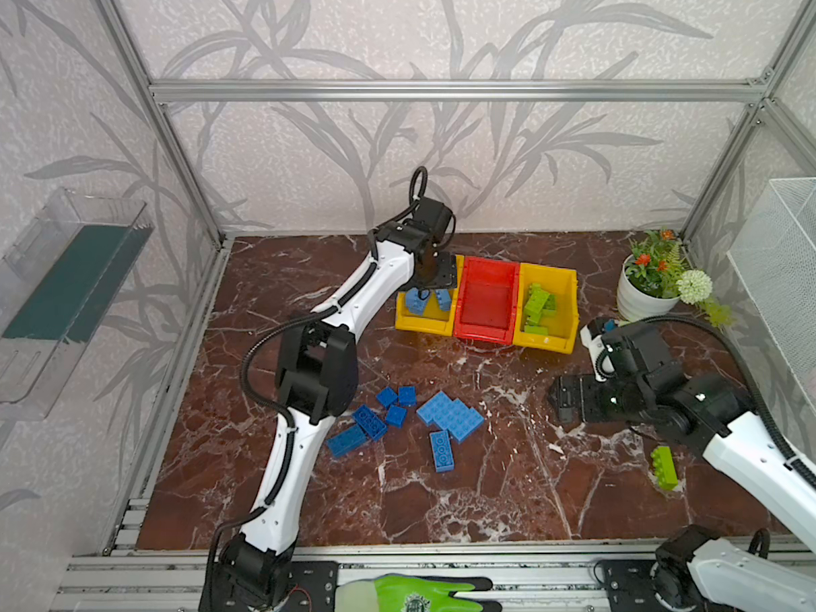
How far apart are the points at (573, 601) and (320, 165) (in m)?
0.950
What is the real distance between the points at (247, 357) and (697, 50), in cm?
94.7
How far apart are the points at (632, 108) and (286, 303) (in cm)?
84.5
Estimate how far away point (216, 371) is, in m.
0.993
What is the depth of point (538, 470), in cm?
86.8
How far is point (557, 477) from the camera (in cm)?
86.0
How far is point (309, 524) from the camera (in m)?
0.813
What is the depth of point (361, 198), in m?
1.194
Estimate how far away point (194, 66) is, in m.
0.938
